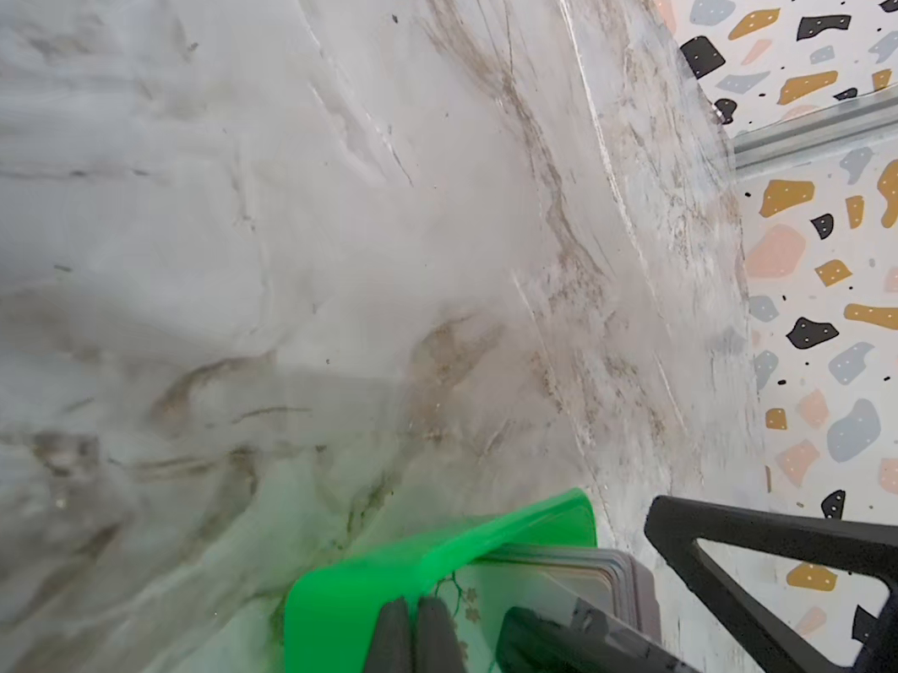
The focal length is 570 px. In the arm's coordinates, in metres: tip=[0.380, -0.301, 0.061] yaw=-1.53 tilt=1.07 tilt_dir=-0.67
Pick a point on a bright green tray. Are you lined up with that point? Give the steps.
Bright green tray: pixel (339, 596)
Spot straight below the gripper: (323, 611)
Offset right in the image ~ 0.002 m
Offset up in the image ~ 0.003 m
Image right, in the arm's axes = (cos(yaw), sin(yaw)) = (cos(-1.53), sin(-1.53)) = (0.041, -0.999)
Image up, in the arm's axes = (-sin(yaw), cos(yaw)) = (0.999, 0.041)
Move = offset right * image right + offset up * image up = 0.002 * (0.041, -0.999) + 0.003 * (0.999, 0.041) = (0.003, -0.002) m
Goal = tip + move = (0.380, -0.301) + (0.003, -0.002) = (0.383, -0.303) m
Distance to move = sqrt(0.003**2 + (-0.002)**2) = 0.004 m
Lined up (within 0.02 m)? 0.004 < 0.02, so yes
